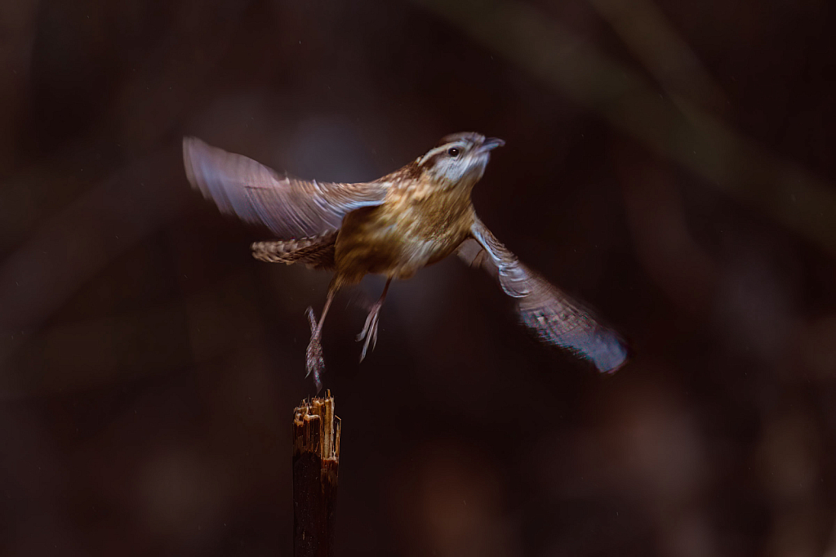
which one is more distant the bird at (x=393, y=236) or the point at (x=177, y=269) point at (x=177, y=269)
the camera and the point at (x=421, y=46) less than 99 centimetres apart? yes
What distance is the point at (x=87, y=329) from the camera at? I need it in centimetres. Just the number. 47.3
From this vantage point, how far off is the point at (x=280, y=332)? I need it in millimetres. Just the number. 461
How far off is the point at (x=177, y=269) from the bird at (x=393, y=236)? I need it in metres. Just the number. 0.152
